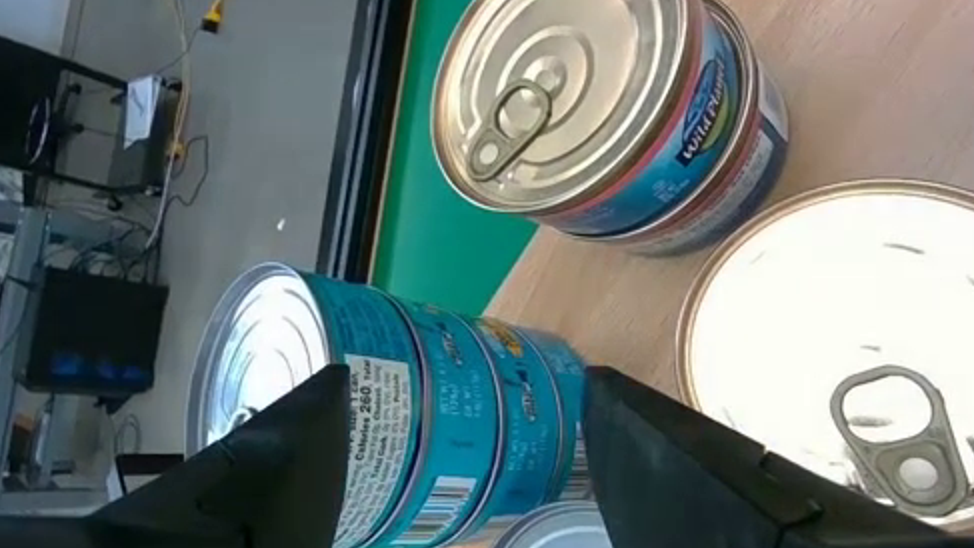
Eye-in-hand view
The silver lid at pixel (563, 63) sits eighteen centimetres from the camera.
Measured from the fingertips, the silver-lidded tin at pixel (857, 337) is eleven centimetres away.
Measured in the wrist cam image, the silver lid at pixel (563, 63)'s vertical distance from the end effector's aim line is five centimetres up.
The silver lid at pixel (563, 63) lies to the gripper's right.
